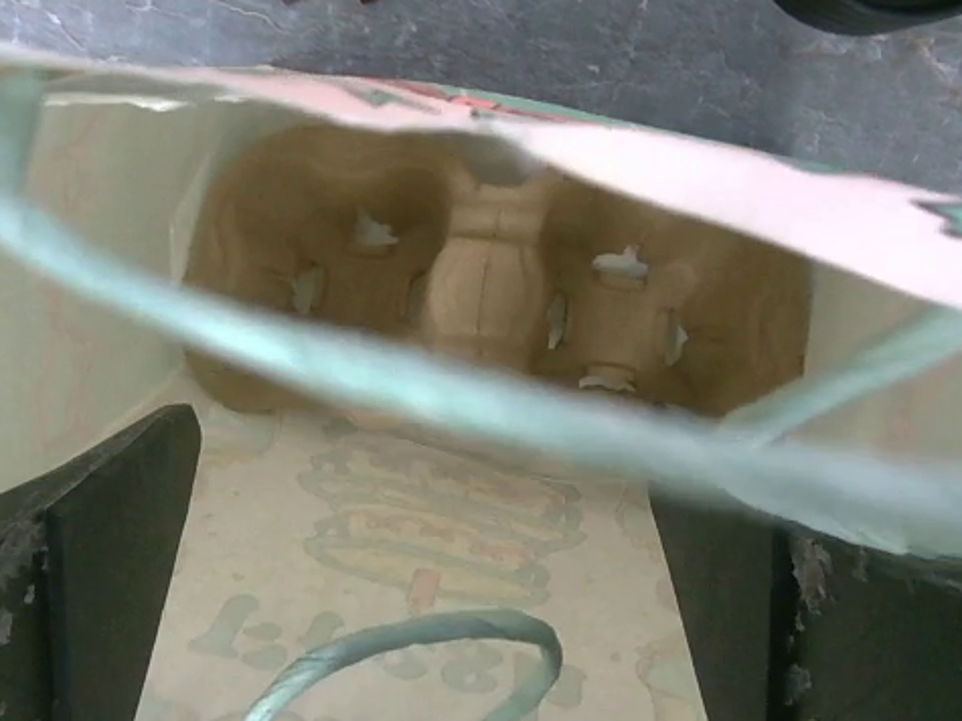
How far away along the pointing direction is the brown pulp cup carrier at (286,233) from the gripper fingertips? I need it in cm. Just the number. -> 13.8
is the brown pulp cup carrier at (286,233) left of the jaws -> yep
